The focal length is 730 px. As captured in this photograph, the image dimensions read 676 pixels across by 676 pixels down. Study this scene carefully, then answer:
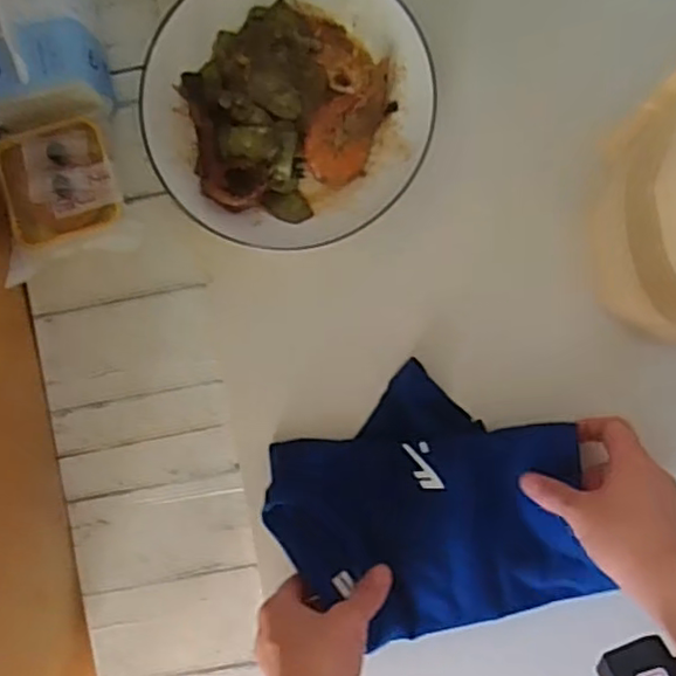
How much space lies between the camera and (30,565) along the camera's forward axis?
488 mm

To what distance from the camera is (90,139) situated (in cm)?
53.5

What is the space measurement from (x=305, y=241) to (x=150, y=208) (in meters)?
0.12

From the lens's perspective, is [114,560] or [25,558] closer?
[25,558]

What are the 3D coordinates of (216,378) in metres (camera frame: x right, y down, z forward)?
(-0.093, 0.031, 0.552)

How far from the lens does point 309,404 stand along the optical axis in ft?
1.77

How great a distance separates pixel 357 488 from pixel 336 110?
268 millimetres

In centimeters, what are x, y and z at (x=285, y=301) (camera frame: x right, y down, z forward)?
(-3.9, -2.7, 54.0)

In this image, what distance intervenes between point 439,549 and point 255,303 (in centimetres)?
22.4

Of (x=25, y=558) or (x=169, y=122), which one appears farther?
(x=169, y=122)

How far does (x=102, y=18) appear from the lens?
57.6 centimetres

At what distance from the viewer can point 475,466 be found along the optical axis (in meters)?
0.52

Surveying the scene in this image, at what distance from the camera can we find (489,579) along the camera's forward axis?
1.711 feet

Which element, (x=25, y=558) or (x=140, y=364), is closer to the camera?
(x=25, y=558)

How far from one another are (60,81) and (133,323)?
0.18 meters

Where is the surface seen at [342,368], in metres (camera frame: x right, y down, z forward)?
(0.003, 0.023, 0.534)

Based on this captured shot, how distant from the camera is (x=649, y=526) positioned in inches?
16.51

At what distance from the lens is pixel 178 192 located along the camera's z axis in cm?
52.1

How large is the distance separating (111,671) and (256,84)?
1.470 feet

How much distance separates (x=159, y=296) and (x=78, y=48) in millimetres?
181

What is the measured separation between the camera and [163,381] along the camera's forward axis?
55.4 cm
